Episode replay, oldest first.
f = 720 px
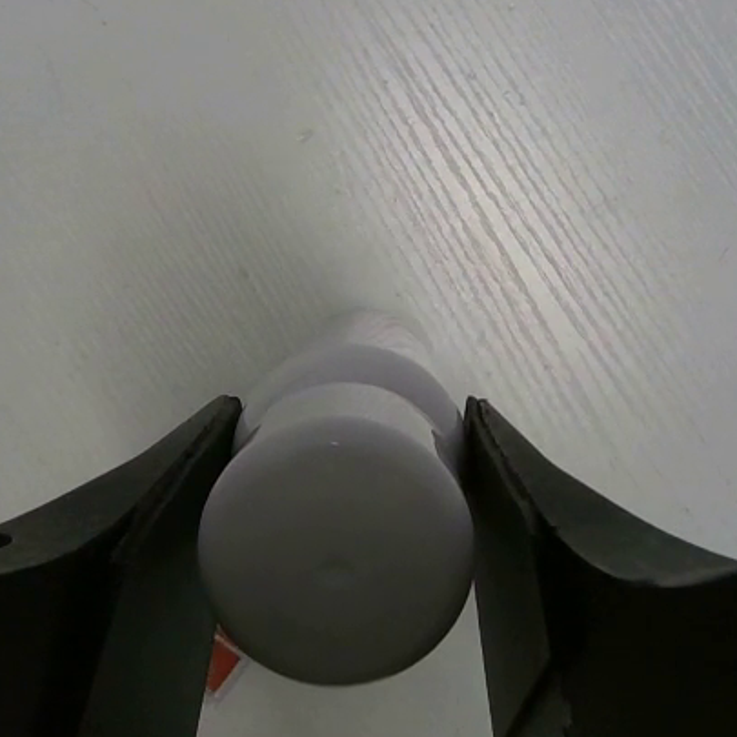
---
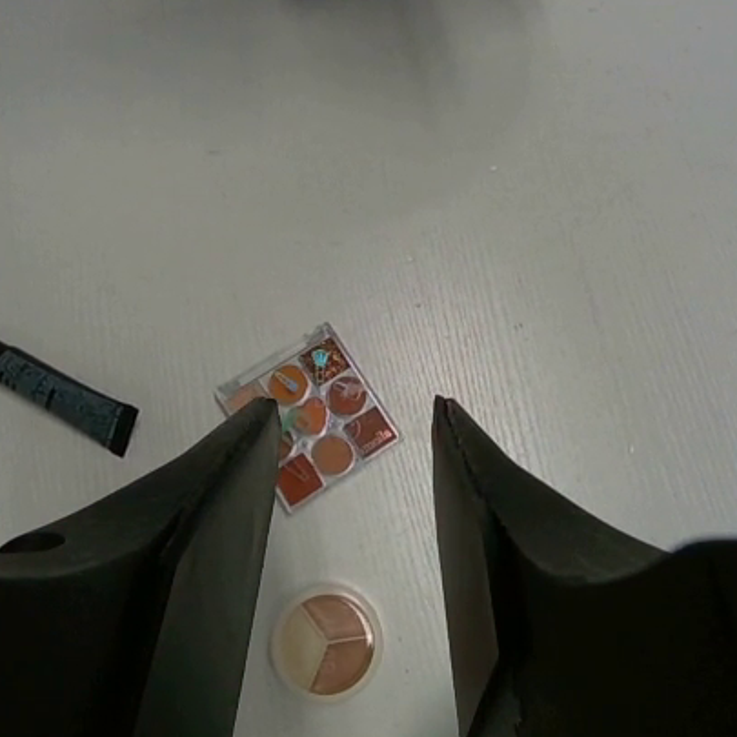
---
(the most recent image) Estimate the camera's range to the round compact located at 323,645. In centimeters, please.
31.3
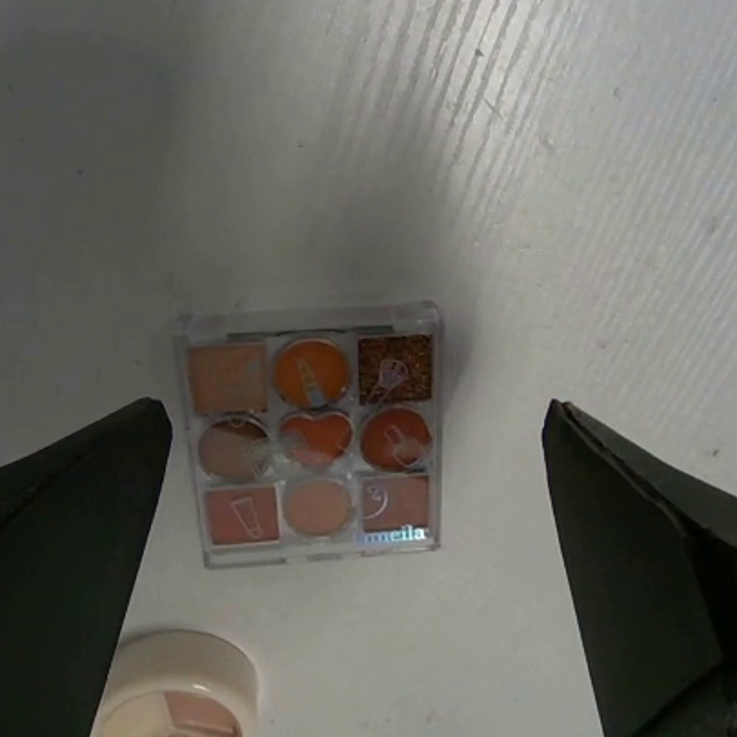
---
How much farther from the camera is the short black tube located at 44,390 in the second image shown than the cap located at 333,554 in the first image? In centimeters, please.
24.7
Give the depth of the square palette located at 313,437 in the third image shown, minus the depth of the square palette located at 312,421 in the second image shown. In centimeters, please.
-16.1
